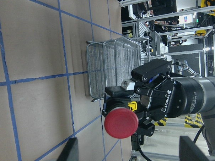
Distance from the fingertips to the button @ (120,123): 2.2 inches.
